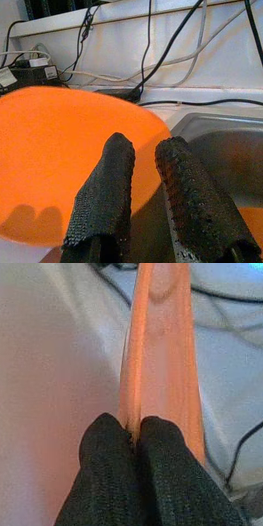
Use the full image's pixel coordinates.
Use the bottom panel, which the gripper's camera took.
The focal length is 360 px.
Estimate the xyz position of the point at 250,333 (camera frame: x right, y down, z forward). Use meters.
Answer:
(0.158, -0.080, 0.492)

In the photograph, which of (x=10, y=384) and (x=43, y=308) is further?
(x=43, y=308)

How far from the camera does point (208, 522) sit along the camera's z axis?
2.44 inches

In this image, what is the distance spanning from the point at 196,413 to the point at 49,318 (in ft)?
0.42

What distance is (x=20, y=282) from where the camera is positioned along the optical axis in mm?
244

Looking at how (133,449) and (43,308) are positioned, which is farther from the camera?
(43,308)

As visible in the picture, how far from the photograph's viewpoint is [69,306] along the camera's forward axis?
308 millimetres

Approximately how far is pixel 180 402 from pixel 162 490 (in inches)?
6.41

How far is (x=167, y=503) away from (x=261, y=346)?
47.7 cm

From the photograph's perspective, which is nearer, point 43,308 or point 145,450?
point 145,450

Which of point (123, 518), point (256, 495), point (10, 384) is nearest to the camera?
point (123, 518)

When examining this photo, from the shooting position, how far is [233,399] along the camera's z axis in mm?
547

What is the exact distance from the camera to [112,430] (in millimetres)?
84

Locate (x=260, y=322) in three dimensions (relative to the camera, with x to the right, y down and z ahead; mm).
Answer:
(167, -93, 483)

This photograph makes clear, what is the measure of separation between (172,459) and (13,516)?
10.0 centimetres

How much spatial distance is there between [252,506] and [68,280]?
1.345 feet

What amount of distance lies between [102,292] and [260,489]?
37.4cm

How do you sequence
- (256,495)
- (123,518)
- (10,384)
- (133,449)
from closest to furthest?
(123,518), (133,449), (10,384), (256,495)

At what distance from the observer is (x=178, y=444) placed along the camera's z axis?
8.0cm

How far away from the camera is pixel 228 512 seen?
0.07 m

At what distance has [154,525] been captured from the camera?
6.4cm

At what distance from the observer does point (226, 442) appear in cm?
57.7

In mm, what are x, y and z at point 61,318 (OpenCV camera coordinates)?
(-55, -60, 283)
